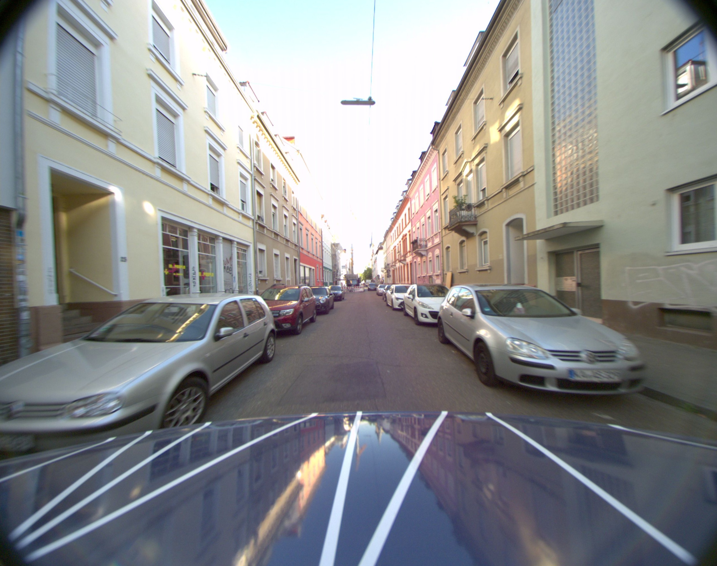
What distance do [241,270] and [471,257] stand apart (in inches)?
491

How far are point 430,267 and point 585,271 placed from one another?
15.6 m

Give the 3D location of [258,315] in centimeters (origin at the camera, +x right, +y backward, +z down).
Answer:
(-203, -503, 58)

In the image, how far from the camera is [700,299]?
444cm

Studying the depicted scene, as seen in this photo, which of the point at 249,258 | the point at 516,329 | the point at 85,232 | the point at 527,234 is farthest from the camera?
the point at 249,258

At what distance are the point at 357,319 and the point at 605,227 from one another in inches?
345

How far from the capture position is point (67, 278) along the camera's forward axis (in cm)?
606

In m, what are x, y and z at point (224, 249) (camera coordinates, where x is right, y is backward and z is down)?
(-6.08, -11.33, -1.64)

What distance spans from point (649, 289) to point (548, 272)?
9.49ft

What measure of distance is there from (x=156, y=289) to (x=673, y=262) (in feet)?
39.9

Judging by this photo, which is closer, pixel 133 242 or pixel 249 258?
pixel 133 242

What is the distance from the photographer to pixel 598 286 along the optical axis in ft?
21.7

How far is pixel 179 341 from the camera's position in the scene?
340 cm

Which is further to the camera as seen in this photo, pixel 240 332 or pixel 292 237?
pixel 292 237

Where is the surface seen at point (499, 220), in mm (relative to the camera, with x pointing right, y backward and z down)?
(5964, -10793, -2800)

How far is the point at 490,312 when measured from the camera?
5826 mm

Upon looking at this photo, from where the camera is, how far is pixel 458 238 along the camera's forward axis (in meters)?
15.4

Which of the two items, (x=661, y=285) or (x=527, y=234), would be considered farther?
(x=527, y=234)

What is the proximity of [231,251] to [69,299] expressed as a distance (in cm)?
615

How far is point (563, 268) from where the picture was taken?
25.8 ft

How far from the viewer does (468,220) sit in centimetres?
1395

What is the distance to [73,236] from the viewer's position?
6.10 meters

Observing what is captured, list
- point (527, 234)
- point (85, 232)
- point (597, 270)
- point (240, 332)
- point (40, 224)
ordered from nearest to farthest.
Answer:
1. point (240, 332)
2. point (40, 224)
3. point (85, 232)
4. point (597, 270)
5. point (527, 234)
